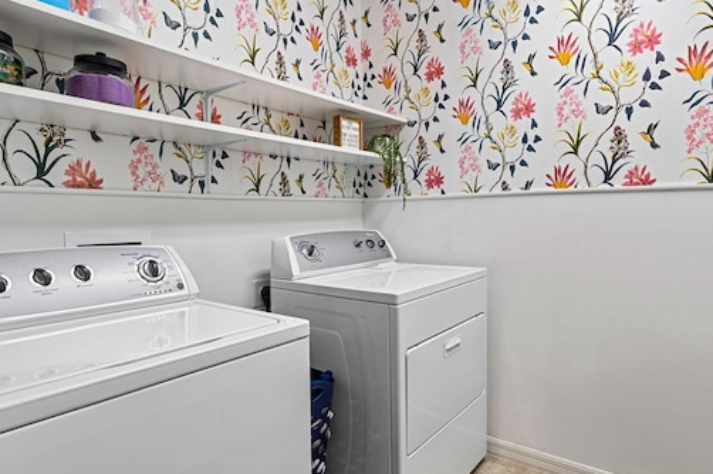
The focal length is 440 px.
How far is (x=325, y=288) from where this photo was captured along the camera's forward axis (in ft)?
5.34

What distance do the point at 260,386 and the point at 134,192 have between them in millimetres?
884

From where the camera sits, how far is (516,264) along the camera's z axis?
6.60 ft

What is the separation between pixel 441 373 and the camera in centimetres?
167

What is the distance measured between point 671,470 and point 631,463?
132 millimetres

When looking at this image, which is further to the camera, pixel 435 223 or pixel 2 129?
pixel 435 223

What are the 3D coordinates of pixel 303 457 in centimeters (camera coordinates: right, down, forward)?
(-13, 55, 113)

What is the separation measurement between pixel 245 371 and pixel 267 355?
65 mm

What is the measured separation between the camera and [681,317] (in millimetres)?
1652

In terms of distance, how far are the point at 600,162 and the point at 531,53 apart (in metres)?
0.58

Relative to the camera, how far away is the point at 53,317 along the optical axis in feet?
3.58

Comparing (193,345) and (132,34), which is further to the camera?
(132,34)

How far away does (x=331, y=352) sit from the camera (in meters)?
1.62

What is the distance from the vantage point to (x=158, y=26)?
1574 millimetres

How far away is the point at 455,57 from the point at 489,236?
0.91m

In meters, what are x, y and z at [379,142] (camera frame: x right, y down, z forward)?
(0.13, -0.50, 2.30)

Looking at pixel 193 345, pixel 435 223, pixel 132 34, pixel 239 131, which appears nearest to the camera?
pixel 193 345

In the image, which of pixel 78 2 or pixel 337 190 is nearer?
pixel 78 2

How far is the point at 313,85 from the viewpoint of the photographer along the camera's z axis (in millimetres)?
2210

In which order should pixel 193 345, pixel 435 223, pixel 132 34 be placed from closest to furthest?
1. pixel 193 345
2. pixel 132 34
3. pixel 435 223

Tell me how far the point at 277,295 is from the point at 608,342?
1.37 meters

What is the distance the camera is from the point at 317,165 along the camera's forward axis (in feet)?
7.42

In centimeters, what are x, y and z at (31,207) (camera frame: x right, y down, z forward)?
(-94, -9, 130)
